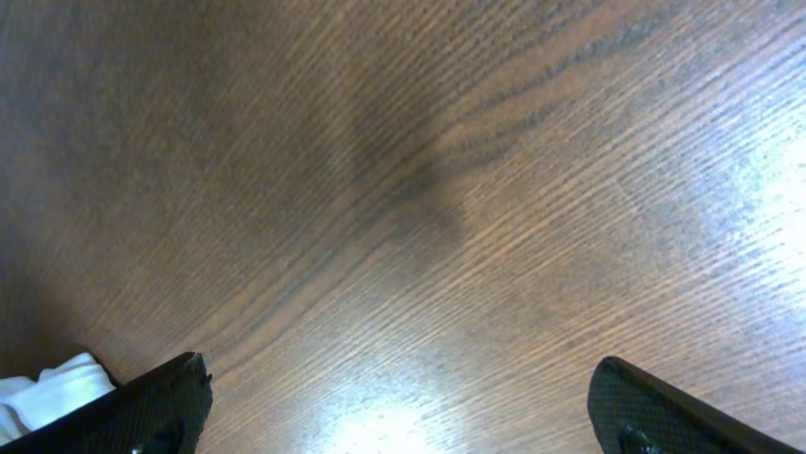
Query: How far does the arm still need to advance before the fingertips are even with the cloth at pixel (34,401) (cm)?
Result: 10.1 cm
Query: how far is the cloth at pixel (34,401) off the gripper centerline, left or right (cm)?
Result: 21.6 cm left
